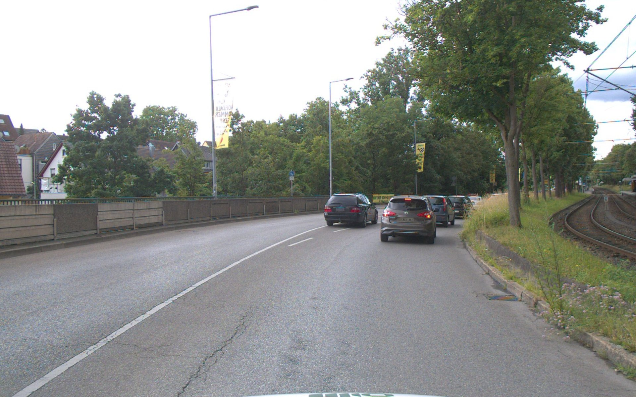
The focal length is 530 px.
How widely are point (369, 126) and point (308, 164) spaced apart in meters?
14.6

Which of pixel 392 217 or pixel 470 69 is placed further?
pixel 392 217

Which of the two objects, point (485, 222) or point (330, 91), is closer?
point (485, 222)

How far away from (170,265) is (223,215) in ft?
47.5

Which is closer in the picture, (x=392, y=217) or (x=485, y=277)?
(x=485, y=277)

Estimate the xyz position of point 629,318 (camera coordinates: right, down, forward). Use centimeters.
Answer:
(308, 118, 537)

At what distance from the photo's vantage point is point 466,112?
59.6 ft

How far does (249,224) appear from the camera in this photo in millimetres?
24721

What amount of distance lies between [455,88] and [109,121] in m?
20.8

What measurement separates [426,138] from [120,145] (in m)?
51.1

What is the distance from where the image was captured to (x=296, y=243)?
1649 cm

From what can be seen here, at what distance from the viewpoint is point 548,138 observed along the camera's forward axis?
5460 centimetres

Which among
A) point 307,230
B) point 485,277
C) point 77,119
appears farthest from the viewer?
point 77,119

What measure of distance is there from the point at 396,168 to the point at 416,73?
1974 inches

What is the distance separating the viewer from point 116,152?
3012 centimetres

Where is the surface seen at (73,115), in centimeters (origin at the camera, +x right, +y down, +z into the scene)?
(-1460, -443, 3123)

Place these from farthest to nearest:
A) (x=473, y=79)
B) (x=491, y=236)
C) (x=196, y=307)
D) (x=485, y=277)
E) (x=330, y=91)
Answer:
(x=330, y=91) > (x=473, y=79) > (x=491, y=236) > (x=485, y=277) > (x=196, y=307)

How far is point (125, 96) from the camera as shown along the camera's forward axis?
105 feet

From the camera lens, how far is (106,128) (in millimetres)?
30553

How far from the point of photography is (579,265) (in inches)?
384

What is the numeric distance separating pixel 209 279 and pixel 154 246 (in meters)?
5.97

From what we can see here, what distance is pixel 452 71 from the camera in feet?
52.0

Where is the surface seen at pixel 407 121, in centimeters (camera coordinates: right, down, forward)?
(1168, -982, 7429)
